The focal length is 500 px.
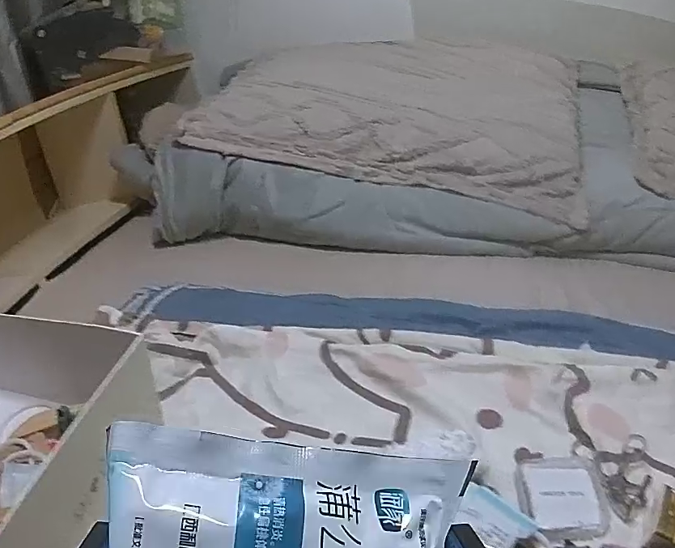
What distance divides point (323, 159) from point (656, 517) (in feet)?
2.223

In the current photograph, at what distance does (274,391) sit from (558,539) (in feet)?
0.994

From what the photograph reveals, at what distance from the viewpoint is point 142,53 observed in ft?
3.257

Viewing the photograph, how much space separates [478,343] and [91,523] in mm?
398

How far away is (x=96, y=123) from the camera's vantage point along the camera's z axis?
95.7 centimetres

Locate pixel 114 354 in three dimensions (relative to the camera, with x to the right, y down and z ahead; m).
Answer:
(-0.204, 0.068, 0.423)

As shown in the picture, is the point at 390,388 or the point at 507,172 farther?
the point at 507,172

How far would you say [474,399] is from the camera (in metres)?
0.444

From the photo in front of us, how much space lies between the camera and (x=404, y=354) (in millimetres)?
497

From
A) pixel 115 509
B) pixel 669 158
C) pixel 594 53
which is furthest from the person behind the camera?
pixel 594 53

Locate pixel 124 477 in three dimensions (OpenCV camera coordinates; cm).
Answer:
(-4.7, 4.3, 9.6)

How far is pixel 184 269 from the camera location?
30.28 inches

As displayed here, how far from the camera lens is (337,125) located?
0.809 m

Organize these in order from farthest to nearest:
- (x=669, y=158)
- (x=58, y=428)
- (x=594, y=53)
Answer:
(x=594, y=53) → (x=669, y=158) → (x=58, y=428)

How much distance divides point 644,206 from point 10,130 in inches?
40.00

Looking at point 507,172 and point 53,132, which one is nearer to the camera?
point 507,172

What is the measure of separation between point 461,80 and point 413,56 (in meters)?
0.133

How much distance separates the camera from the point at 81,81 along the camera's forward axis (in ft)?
3.414

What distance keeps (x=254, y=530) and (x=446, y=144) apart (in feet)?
2.502

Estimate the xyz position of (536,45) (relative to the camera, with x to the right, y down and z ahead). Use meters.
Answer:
(0.439, -0.529, 0.973)

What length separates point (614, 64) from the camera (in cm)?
92.9

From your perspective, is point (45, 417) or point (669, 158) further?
point (669, 158)

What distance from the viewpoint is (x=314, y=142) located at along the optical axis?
0.807 m
